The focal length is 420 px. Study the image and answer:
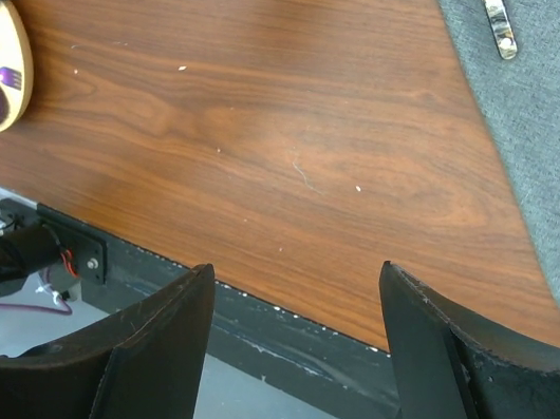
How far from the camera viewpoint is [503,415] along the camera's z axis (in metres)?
0.057

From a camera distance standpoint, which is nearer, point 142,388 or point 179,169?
point 142,388

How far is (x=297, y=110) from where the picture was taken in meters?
0.384

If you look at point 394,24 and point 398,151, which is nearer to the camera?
point 394,24

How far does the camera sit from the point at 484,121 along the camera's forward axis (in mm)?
317

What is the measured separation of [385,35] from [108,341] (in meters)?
0.321

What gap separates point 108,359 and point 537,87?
0.329 metres

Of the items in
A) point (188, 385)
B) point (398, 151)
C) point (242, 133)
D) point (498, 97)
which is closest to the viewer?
point (188, 385)

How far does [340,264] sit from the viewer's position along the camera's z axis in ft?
1.359

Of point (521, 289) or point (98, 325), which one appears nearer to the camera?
point (98, 325)

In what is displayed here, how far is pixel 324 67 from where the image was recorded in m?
0.360

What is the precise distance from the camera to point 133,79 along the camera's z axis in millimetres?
456

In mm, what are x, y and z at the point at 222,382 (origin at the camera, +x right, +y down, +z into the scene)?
(-75, 227, 540)

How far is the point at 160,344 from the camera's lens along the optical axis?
3.60 inches

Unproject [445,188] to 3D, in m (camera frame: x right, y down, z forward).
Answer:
(0.140, -0.018, 0.346)

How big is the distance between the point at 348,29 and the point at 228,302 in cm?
32.3

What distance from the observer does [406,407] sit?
0.111m

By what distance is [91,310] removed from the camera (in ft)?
2.024

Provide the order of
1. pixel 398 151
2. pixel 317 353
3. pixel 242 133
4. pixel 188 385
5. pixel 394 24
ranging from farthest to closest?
pixel 317 353 → pixel 242 133 → pixel 398 151 → pixel 394 24 → pixel 188 385

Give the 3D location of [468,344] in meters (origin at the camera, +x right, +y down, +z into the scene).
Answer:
(0.035, 0.025, 0.075)

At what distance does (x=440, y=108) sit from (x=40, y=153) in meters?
0.503

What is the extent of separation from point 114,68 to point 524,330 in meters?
0.487
